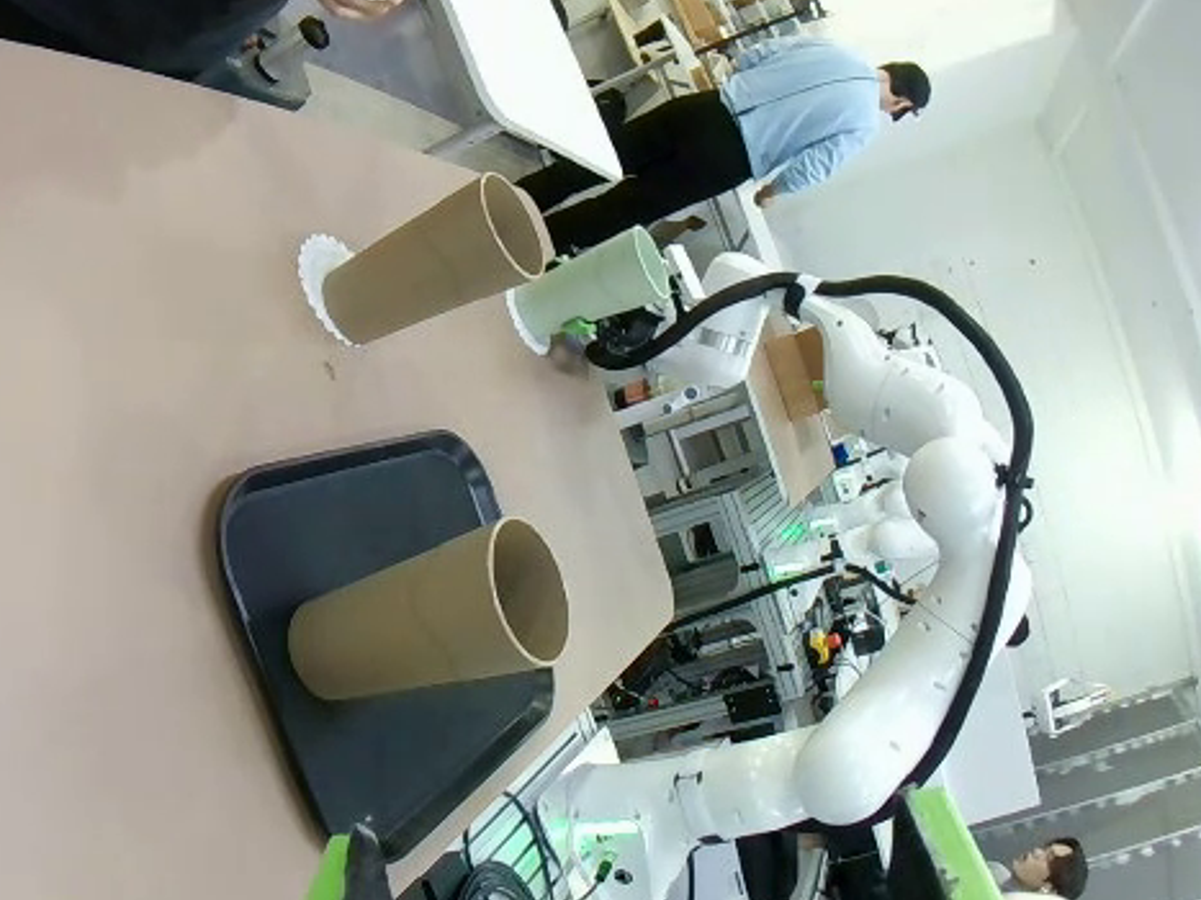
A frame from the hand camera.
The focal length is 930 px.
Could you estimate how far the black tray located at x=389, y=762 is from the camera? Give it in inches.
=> 24.2 inches
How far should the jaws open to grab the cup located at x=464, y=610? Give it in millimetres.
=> 70 millimetres
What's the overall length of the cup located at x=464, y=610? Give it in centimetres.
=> 17.4 centimetres
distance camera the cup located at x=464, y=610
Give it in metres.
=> 0.489 metres
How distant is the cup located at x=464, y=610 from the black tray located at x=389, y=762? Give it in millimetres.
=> 180 millimetres
